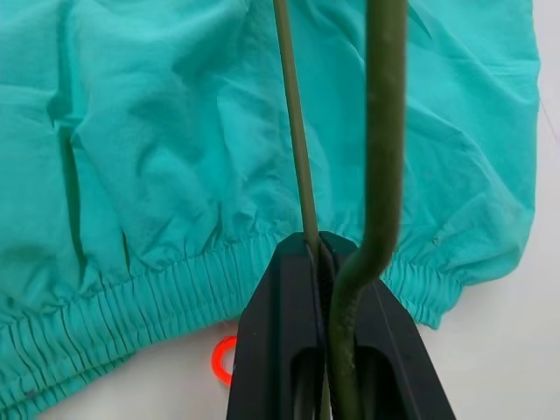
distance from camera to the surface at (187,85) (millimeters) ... 124
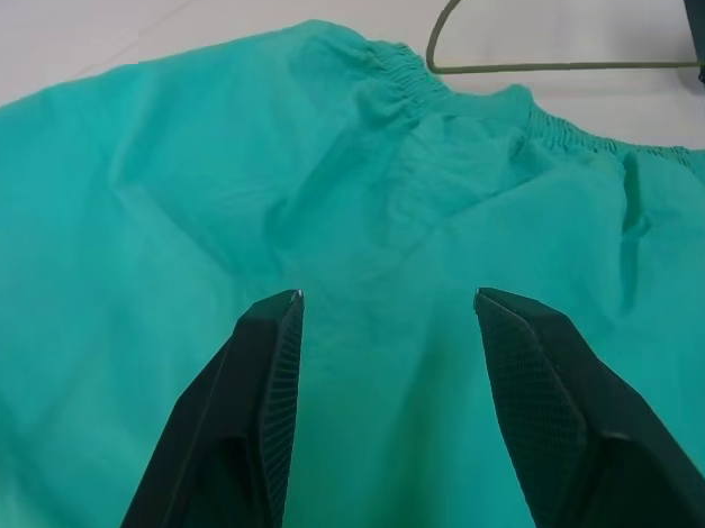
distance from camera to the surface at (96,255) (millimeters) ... 165
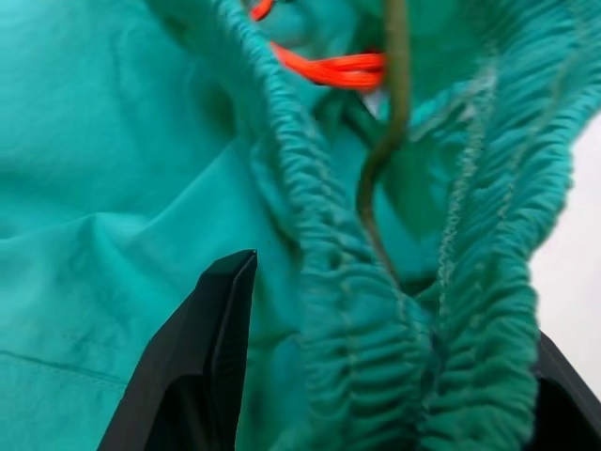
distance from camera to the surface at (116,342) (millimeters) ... 100
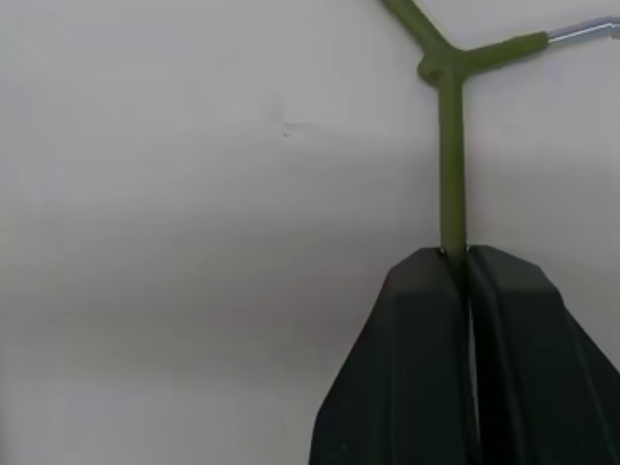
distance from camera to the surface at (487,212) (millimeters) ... 104
